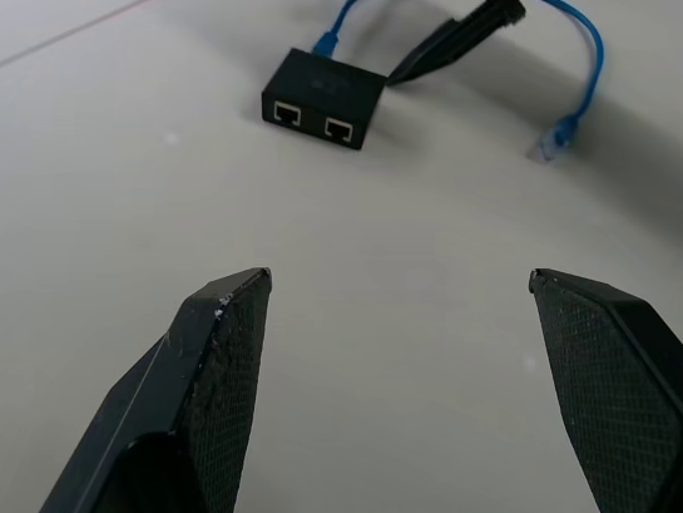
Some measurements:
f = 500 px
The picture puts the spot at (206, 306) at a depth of 75mm.
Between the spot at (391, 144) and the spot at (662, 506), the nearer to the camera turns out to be the spot at (662, 506).
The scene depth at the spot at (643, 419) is 63mm.
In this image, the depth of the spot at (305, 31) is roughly 296mm.
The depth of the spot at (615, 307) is 74mm.
